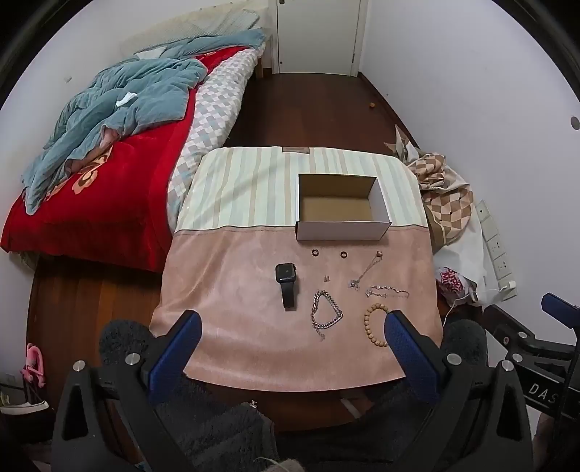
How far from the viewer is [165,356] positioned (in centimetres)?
7.3

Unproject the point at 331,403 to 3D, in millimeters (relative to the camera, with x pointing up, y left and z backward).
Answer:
(-578, -146, -666)

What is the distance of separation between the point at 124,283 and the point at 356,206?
3.466 feet

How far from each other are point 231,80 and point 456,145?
1171 millimetres

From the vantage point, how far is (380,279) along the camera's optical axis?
0.415 meters

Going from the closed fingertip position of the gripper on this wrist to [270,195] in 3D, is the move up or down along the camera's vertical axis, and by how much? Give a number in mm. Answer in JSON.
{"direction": "up", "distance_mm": 151}

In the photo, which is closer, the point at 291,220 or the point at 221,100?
the point at 291,220

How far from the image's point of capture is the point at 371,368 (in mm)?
337

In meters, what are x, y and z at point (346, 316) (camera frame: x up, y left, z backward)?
(-0.127, -0.100, -0.384)

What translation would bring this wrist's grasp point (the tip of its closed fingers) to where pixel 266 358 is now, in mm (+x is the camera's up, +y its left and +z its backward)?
(-158, 44, -216)

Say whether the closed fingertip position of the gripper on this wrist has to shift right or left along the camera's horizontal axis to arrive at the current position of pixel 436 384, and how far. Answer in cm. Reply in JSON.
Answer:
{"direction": "right", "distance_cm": 5.5}

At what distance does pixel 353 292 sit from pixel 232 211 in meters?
0.310

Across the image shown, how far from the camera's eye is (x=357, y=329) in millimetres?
372

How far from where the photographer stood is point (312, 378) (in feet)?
1.089

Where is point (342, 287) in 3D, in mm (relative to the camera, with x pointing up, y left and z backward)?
(-78, -96, -409)

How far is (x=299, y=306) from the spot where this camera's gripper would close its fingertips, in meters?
0.272

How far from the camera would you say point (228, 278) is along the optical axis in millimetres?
412

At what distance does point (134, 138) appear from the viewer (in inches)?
22.29

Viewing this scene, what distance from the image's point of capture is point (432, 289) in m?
0.403

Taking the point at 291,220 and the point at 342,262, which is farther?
the point at 291,220

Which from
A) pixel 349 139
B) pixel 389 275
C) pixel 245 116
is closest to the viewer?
pixel 389 275

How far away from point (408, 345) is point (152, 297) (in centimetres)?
100.9

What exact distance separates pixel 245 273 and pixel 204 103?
69.6cm

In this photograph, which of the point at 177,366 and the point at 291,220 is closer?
the point at 177,366

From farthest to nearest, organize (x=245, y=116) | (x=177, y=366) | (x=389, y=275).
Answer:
(x=245, y=116) > (x=389, y=275) > (x=177, y=366)

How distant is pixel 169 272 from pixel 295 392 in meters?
0.341

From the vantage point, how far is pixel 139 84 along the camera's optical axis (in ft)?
2.051
